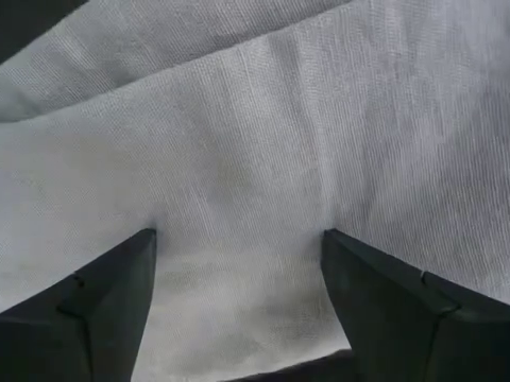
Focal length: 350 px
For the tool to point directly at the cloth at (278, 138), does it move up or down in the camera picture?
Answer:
For pointing at the cloth at (278, 138), the required shift in the wrist image is up.
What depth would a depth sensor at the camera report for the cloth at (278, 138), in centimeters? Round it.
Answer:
In camera coordinates, the cloth at (278, 138) has a depth of 10 centimetres.
